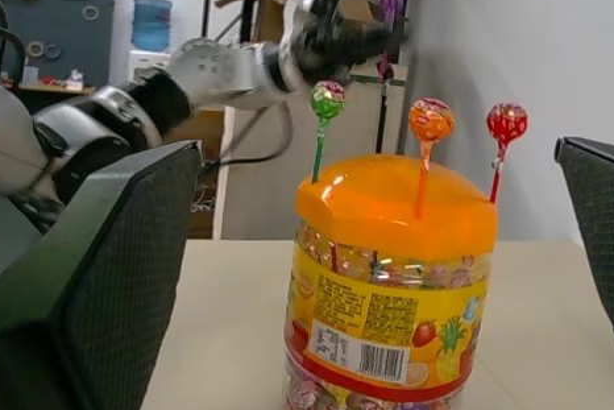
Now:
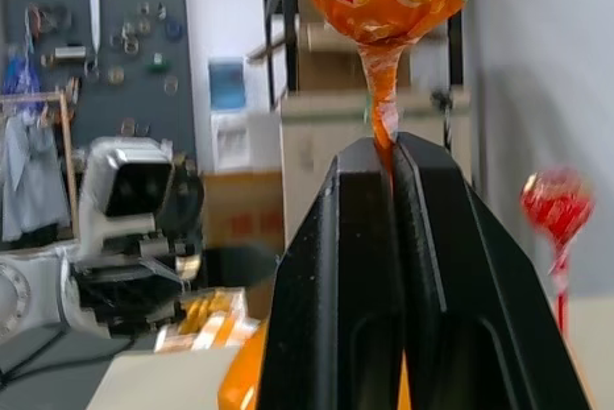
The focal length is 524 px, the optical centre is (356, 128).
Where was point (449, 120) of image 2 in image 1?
[385, 89]
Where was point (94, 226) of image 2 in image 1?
moved
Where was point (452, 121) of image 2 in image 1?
[387, 90]
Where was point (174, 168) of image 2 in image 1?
moved
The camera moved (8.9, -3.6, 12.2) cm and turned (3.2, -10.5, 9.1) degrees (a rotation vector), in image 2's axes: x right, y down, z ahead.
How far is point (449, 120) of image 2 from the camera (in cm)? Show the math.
In image 1: (385, 89)
Lens distortion: small
With the camera's turn undone = (385, 89) rotated by (-3.2, 10.5, -9.1) degrees = (478, 106)
Shift in x = 478 - 449 = 29 px
Pixels from centre = 478 - 356 = 122 px
Depth = (focal length × move right - pixels from centre × move ahead) / shift = (524 × 8.9 - 122 × 12.2) / 29 = (4663.6 - 1488.4) / 29 = 3175.2 / 29 = 109.5 cm
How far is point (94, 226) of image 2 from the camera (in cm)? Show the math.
In image 1: it moved, so can't triangulate
Depth ≈ 30.9 cm
